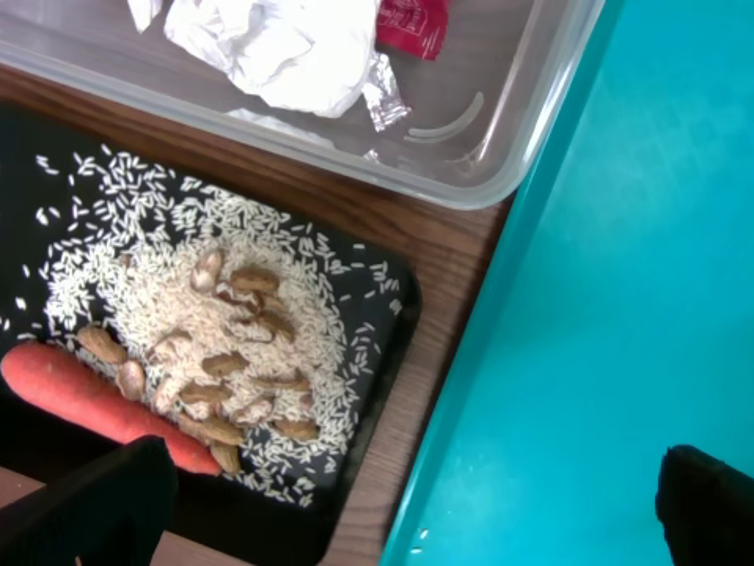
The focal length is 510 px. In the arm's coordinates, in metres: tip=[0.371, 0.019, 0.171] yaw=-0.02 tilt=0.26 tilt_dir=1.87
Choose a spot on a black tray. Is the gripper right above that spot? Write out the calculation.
Black tray: at (267, 532)
Spot straight below the gripper: (445, 279)
Offset right in the picture: about -0.098 m
Offset up in the picture: about -0.149 m
Picture right, in the arm's axes = (cos(yaw), sin(yaw)) = (cos(-0.02), sin(-0.02)) = (1.000, -0.020)
Picture up, in the arm's axes = (-sin(yaw), cos(yaw)) = (0.020, 1.000)
Move = offset right * picture right + offset up * picture up = -0.098 * (1.000, -0.020) + (-0.149) * (0.020, 1.000) = (-0.101, -0.147) m
New position = tip + move = (0.371, 0.019) + (-0.101, -0.147) = (0.270, -0.128) m
Distance to move = sqrt((-0.101)^2 + (-0.147)^2) = 0.178 m
Lined up (within 0.02 m)? 0.178 >= 0.02, so no
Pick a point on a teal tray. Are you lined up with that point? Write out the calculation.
Teal tray: at (696, 313)
Spot straight below the gripper: (445, 279)
Offset right in the picture: about 0.129 m
Offset up in the picture: about -0.013 m
Picture right, in the arm's axes = (cos(yaw), sin(yaw)) = (cos(-0.02), sin(-0.02)) = (1.000, -0.020)
Picture up, in the arm's axes = (-sin(yaw), cos(yaw)) = (0.020, 1.000)
Move = offset right * picture right + offset up * picture up = 0.129 * (1.000, -0.020) + (-0.013) * (0.020, 1.000) = (0.129, -0.016) m
New position = tip + move = (0.371, 0.019) + (0.129, -0.016) = (0.500, 0.003) m
Distance to move = sqrt(0.129^2 + (-0.016)^2) = 0.130 m
Lined up (within 0.02 m)? 0.130 >= 0.02, so no
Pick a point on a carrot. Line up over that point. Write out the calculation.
Carrot: at (47, 376)
Spot straight below the gripper: (445, 279)
Offset right in the picture: about -0.216 m
Offset up in the picture: about -0.056 m
Picture right, in the arm's axes = (cos(yaw), sin(yaw)) = (cos(-0.02), sin(-0.02)) = (1.000, -0.020)
Picture up, in the arm's axes = (-sin(yaw), cos(yaw)) = (0.020, 1.000)
Move = offset right * picture right + offset up * picture up = -0.216 * (1.000, -0.020) + (-0.056) * (0.020, 1.000) = (-0.217, -0.052) m
New position = tip + move = (0.371, 0.019) + (-0.217, -0.052) = (0.154, -0.033) m
Distance to move = sqrt((-0.217)^2 + (-0.052)^2) = 0.223 m
Lined up before the move (within 0.02 m)? 0.223 >= 0.02, so no
